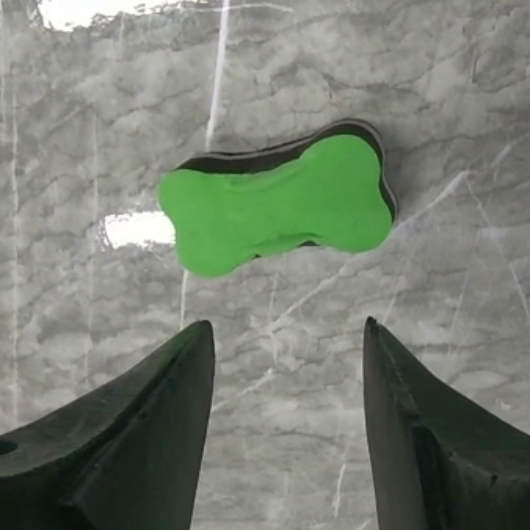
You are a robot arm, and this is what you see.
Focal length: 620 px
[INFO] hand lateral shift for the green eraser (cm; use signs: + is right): 0.8
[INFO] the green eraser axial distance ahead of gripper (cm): 5.3
